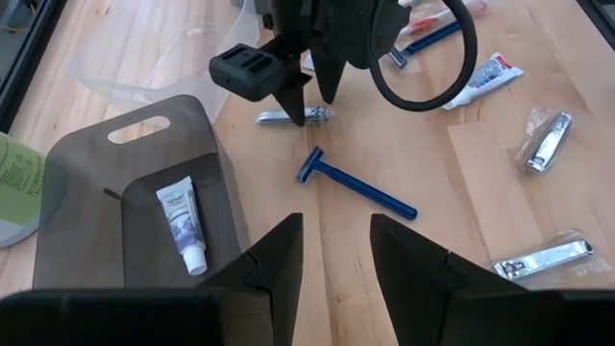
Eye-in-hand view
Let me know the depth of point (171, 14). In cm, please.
46.2 centimeters.
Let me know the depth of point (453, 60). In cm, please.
35.4 centimeters.
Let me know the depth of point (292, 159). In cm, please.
32.0 centimeters.
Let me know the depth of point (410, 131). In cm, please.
31.8 centimeters.
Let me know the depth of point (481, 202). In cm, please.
27.5 centimeters.
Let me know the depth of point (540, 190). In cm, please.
27.4 centimeters.
